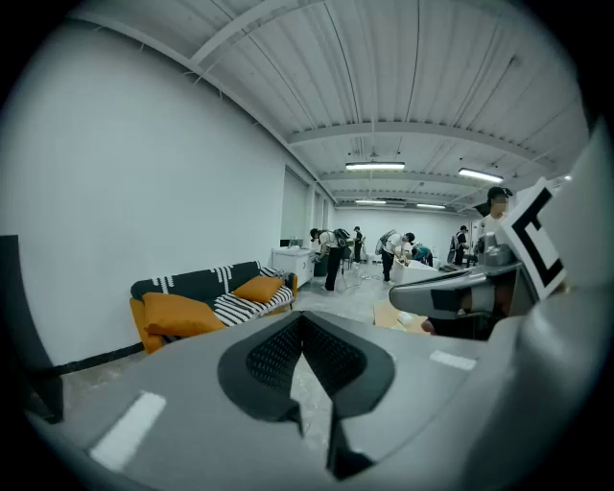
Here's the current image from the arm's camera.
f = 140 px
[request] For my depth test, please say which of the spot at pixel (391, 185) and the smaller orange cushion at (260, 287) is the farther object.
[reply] The spot at pixel (391, 185), it's more distant.
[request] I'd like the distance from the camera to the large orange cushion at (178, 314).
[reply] 2.2 feet.
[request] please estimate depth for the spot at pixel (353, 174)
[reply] 12.4 feet, roughly.
